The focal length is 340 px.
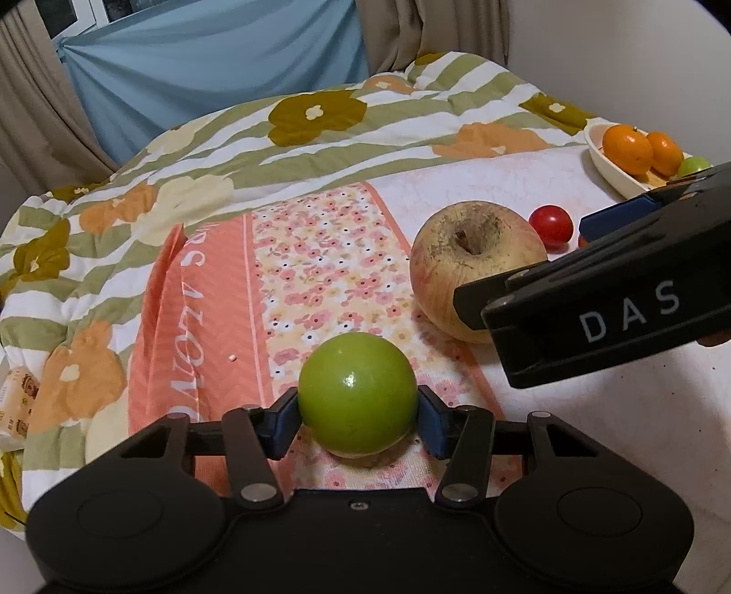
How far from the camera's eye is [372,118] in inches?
27.81

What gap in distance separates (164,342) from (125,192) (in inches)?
33.84

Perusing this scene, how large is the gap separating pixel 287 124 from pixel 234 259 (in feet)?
2.303

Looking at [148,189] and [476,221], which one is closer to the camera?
[476,221]

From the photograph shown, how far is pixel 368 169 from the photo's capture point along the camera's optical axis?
2.020 feet

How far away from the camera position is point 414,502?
60mm

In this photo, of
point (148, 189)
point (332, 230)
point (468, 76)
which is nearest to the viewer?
point (332, 230)

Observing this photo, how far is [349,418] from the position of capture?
0.385ft

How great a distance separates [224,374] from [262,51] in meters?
1.374

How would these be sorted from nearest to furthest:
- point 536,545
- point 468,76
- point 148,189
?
point 536,545 < point 148,189 < point 468,76

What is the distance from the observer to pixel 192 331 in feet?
0.631

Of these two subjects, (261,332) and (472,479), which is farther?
(261,332)

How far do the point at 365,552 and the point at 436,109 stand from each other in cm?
87.3

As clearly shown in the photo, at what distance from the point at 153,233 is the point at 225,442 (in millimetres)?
705

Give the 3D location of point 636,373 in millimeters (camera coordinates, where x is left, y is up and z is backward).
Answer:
(-162, -33, -149)

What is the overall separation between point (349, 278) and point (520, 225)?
0.114 meters

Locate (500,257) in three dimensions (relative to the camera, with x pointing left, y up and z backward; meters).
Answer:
(-0.061, 0.026, -0.137)

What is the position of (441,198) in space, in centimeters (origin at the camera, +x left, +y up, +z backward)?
(-6.6, 9.7, -26.0)

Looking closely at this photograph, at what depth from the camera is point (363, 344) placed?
130 millimetres

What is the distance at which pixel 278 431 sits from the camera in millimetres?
105

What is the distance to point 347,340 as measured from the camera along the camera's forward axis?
5.24 inches

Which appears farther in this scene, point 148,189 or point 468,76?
point 468,76

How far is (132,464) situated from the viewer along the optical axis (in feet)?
0.202
